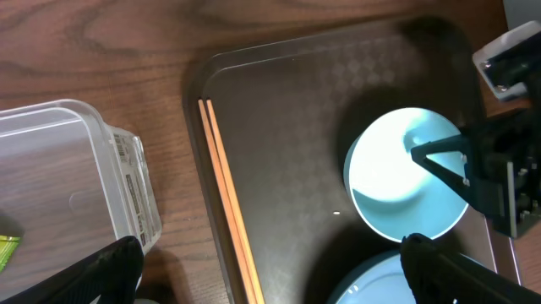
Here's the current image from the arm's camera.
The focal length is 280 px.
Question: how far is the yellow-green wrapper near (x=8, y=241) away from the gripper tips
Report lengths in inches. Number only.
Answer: 10.9

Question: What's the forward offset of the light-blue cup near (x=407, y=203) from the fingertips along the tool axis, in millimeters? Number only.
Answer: 164

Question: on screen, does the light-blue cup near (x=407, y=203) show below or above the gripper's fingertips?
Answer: above

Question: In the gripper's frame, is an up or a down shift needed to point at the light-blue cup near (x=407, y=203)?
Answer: down

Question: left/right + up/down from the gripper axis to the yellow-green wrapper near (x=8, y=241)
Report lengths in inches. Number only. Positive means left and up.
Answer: [9.2, -4.1]

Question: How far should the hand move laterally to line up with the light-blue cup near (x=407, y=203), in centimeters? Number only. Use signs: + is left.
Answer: -14.1

